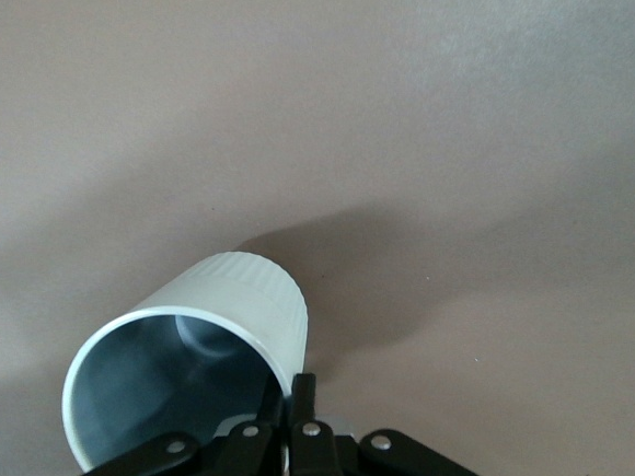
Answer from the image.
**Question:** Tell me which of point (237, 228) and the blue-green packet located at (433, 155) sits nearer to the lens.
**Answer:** Not found.

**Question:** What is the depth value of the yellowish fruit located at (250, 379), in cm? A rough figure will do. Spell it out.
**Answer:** Not visible.

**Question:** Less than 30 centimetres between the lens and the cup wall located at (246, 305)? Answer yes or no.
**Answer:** Yes.

